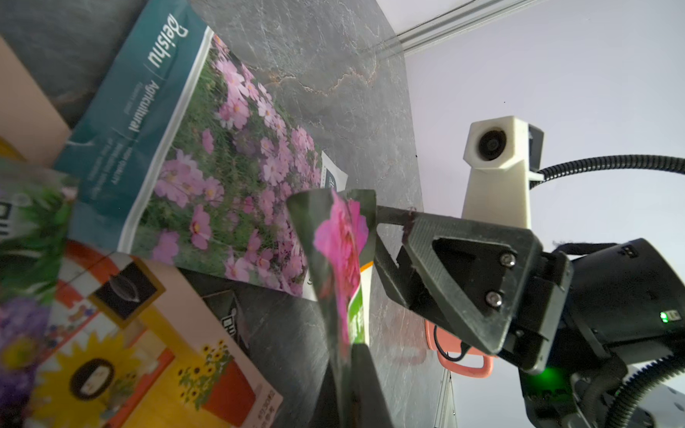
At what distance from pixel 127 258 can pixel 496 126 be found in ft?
0.615

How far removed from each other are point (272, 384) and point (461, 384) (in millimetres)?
704

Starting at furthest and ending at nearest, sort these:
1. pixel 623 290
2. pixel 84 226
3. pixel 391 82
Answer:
pixel 391 82 > pixel 623 290 > pixel 84 226

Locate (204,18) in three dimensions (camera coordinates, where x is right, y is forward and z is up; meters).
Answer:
(-0.073, 0.136, 0.097)

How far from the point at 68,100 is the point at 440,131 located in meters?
0.609

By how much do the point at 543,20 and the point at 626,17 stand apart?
12.4cm

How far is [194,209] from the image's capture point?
0.387ft

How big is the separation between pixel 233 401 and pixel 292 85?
0.627 feet

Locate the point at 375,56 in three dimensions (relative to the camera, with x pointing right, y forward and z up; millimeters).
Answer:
(50, 387, 220)

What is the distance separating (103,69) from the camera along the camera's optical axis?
97 mm

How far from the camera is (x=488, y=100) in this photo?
55.6 centimetres

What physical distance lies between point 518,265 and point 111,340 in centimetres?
15.9

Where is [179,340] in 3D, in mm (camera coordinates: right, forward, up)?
(-67, 107, -49)

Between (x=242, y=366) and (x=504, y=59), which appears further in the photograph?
(x=504, y=59)

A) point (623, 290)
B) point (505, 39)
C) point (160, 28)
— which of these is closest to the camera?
point (160, 28)

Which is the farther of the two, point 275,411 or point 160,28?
point 275,411

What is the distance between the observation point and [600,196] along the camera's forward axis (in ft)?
1.660

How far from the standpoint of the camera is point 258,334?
0.146m

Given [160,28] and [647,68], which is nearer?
[160,28]

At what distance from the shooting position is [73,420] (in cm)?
7.6

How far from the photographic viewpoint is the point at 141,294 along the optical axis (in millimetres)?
97

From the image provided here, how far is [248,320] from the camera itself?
14.1cm

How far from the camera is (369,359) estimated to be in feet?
0.268
